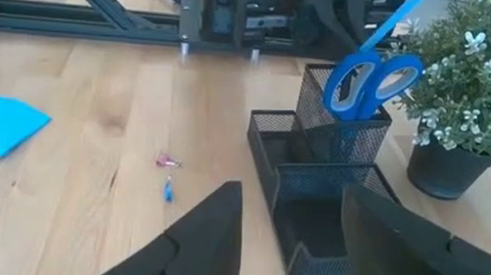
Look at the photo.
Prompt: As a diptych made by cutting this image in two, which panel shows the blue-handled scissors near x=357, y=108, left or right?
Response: right

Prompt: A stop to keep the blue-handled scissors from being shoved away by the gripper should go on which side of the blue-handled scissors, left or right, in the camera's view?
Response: right

